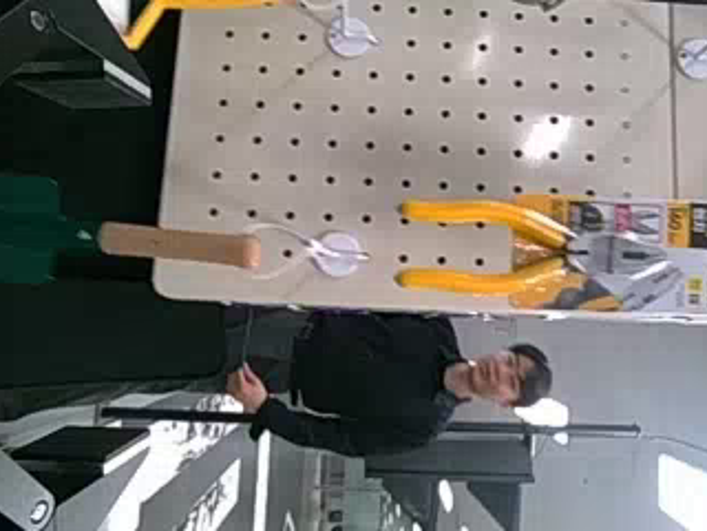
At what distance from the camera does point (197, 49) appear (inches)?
15 in.
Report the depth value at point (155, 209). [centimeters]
Point (155, 209) sits about 38 cm away.
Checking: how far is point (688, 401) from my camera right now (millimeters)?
Estimated at 1900 mm.
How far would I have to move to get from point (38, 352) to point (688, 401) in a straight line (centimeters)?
I'd say 229 cm.
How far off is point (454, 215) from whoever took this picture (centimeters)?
Estimated at 27 cm.
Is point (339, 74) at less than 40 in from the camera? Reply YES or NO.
YES
